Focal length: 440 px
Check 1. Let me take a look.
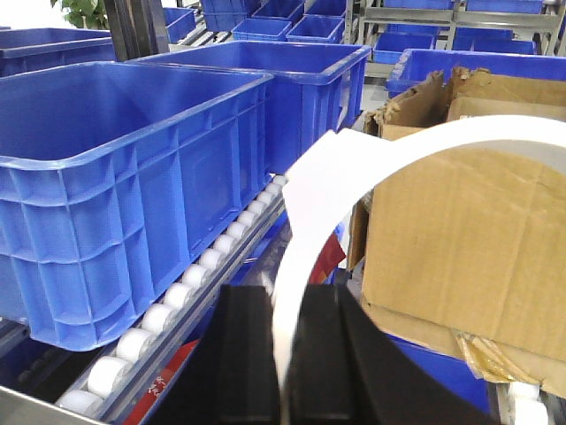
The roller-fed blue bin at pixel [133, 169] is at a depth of 356 mm.
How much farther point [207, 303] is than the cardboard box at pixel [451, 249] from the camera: 144 mm.
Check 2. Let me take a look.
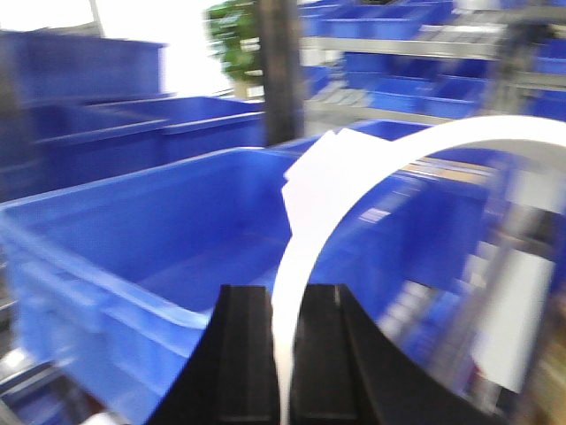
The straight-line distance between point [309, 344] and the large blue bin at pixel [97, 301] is 289 mm.
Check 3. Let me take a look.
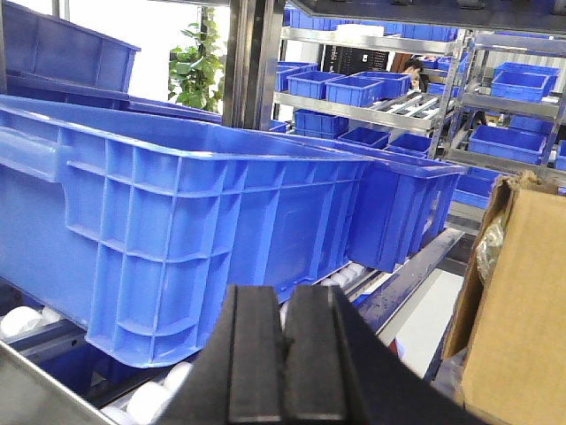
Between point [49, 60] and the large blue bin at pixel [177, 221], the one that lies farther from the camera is point [49, 60].
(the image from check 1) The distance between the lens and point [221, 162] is 519 mm.
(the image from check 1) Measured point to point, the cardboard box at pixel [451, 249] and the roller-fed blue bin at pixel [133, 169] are 259 mm apart.
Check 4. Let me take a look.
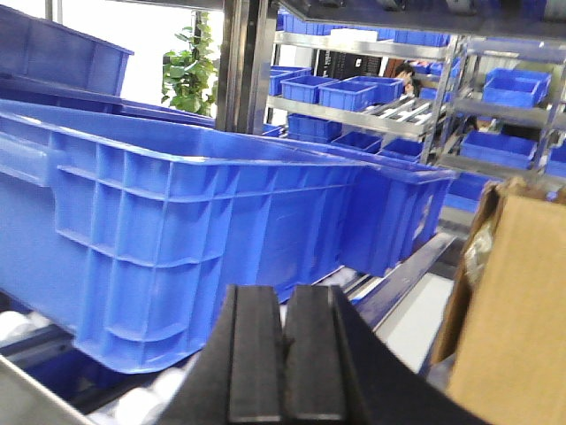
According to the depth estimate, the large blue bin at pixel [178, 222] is 311 mm from the camera.
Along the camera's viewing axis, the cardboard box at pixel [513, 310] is 296 mm out.
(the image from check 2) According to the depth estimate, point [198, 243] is 675 mm from the camera.
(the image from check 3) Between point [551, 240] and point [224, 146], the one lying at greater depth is point [224, 146].
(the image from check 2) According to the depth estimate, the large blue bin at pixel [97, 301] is 335 mm from the camera.
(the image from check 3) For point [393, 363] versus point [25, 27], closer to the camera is point [393, 363].
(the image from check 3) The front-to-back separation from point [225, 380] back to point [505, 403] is 222 mm.
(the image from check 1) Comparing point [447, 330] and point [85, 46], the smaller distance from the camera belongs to point [447, 330].
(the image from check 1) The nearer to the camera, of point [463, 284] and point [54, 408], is point [54, 408].
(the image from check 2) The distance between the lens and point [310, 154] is 162 mm.
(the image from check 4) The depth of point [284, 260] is 485 mm.
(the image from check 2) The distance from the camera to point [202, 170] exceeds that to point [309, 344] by 567 mm.
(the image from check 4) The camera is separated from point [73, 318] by 348 mm.
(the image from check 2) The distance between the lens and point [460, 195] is 578 mm.
